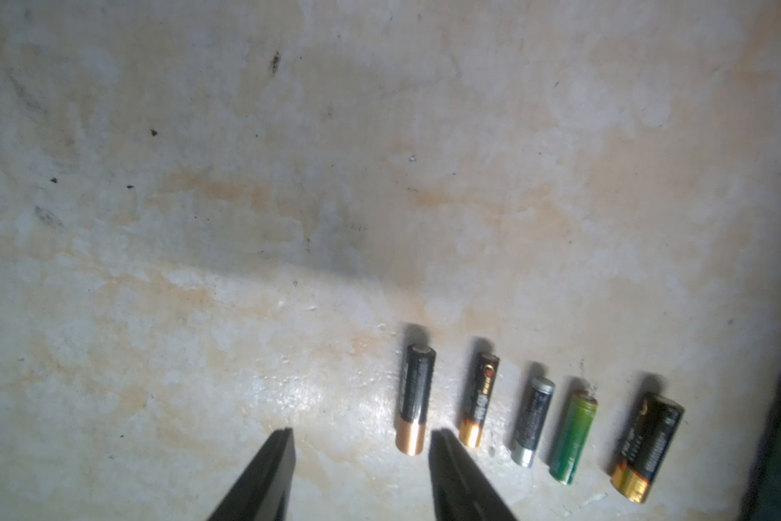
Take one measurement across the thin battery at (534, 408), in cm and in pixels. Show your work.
True size ≈ 4.3 cm
Edge pixels: (518, 464), (544, 378)
Size in the image = √((544 − 518)² + (464 − 378)²) = 90 px
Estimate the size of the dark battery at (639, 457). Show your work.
True size ≈ 4.9 cm
Edge pixels: (623, 494), (666, 398)
Size in the image = √((666 − 623)² + (494 − 398)²) = 105 px
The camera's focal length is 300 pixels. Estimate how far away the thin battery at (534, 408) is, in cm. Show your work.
Depth = focal length × true size ÷ size in the image = 300 × 4.3 ÷ 90 = 14.3 cm
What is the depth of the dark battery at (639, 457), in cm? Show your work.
Depth = focal length × true size ÷ size in the image = 300 × 4.9 ÷ 105 = 14.0 cm
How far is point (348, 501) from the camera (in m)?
0.164
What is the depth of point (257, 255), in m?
0.146
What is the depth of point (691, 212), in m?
0.138
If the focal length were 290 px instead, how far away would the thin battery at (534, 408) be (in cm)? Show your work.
Depth = focal length × true size ÷ size in the image = 290 × 4.3 ÷ 90 = 13.9 cm
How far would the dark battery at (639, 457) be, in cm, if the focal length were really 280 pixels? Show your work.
Depth = focal length × true size ÷ size in the image = 280 × 4.9 ÷ 105 = 13.1 cm
